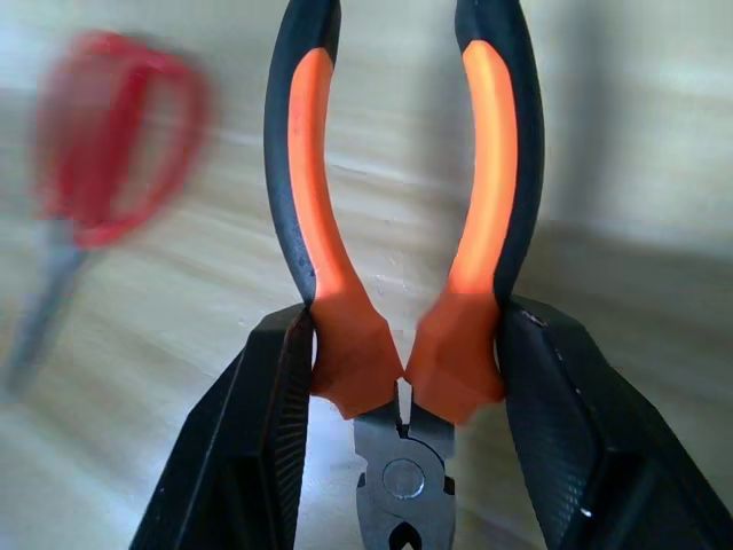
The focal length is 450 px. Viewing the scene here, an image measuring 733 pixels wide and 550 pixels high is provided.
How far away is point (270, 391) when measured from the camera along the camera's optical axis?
6.6cm

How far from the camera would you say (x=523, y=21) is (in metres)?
0.082

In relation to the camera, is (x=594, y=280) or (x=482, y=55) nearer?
(x=482, y=55)

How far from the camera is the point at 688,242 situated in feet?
0.353

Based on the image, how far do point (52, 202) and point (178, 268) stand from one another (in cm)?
9.2

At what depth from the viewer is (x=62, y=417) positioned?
18.3 centimetres

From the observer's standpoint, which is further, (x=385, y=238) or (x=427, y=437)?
(x=385, y=238)

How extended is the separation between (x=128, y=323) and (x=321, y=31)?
13.8 centimetres

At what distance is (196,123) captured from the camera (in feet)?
0.594

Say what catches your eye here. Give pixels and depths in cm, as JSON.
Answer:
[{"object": "pliers", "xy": [352, 335], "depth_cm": 8.8}]

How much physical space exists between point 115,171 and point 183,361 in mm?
96

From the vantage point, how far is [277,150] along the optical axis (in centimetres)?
8.7

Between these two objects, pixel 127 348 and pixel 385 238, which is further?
pixel 127 348

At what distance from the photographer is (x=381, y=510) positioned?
0.094 metres

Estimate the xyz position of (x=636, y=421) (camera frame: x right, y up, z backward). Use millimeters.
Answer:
(38, -20, -61)

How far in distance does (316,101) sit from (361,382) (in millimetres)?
56

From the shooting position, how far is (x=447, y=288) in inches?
3.47

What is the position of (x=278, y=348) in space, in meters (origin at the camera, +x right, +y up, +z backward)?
(-0.013, -0.012, -0.073)
